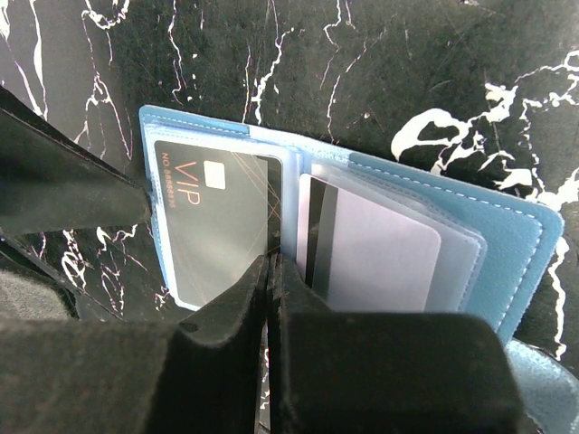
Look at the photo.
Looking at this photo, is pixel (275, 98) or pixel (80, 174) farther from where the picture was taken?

Pixel (80, 174).

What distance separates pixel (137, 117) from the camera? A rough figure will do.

Approximately 0.16 meters.

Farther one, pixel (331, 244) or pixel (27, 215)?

Pixel (27, 215).

